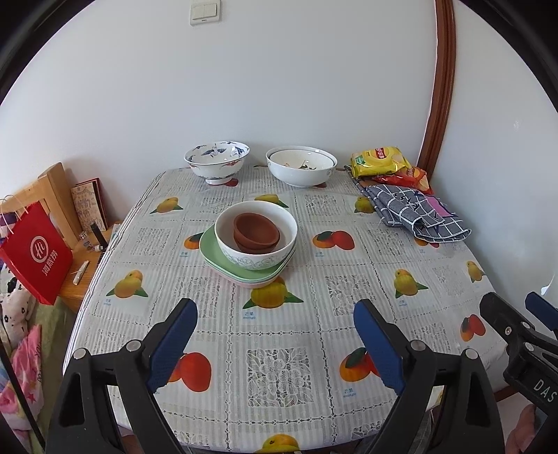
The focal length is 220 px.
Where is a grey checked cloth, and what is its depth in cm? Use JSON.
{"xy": [421, 207], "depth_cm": 47.3}
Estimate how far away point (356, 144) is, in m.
0.646
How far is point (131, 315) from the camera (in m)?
0.266
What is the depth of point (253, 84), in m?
0.502
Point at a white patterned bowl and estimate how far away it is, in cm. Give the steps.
Pixel: (281, 218)
Opposite edges: (215, 235), (296, 235)
Apparent size = 296 − 215 = 81 px
Real size ≈ 11.9 cm
Depth = focal length × real size / apparent size = 220 × 11.9 / 81 = 32.3 cm
